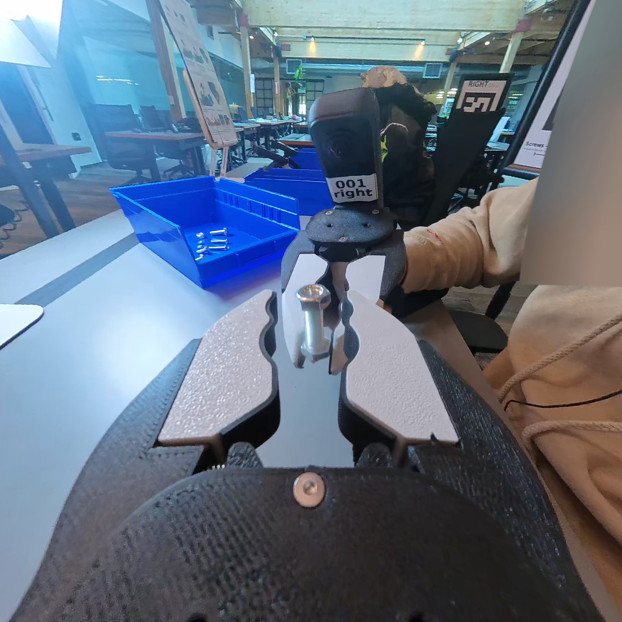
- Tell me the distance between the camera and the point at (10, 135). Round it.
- 336 cm
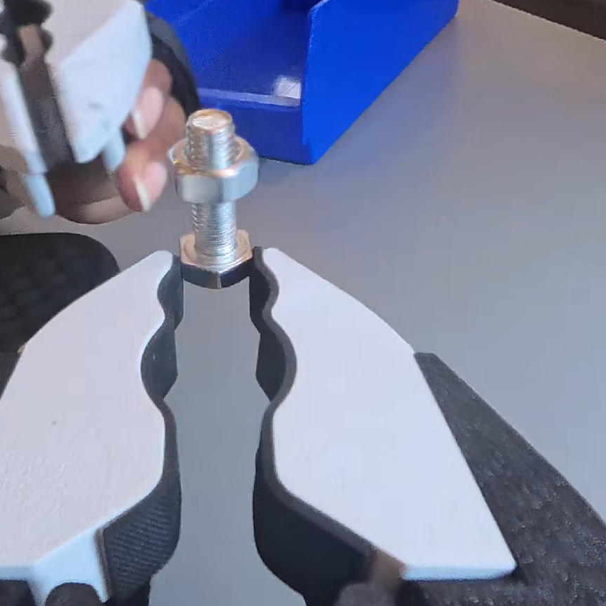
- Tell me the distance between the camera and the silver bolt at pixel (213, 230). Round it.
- 12 cm
